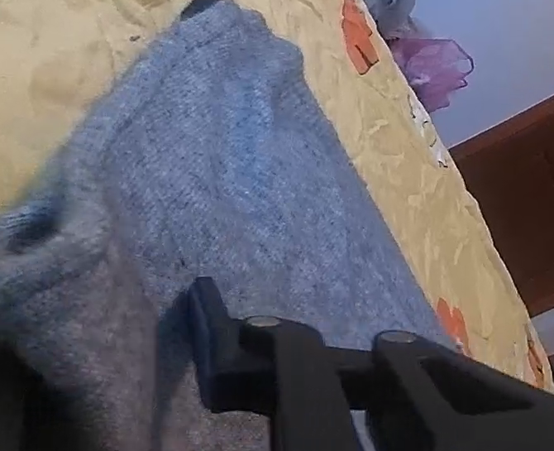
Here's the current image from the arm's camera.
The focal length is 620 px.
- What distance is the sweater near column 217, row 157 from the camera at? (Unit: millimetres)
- 200 millimetres
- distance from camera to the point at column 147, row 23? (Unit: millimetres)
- 227 millimetres
